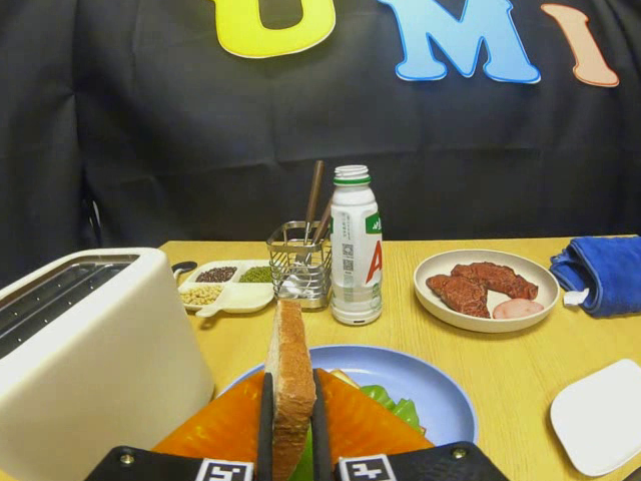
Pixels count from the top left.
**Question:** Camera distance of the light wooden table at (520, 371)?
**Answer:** approx. 26.1 centimetres

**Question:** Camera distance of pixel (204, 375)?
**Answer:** approx. 24.4 centimetres

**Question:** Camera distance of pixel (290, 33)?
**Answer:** approx. 55.2 centimetres

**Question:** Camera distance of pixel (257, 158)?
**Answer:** approx. 64.9 centimetres

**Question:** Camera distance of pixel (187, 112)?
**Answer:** approx. 62.2 centimetres

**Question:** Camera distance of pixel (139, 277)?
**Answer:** approx. 17.8 centimetres

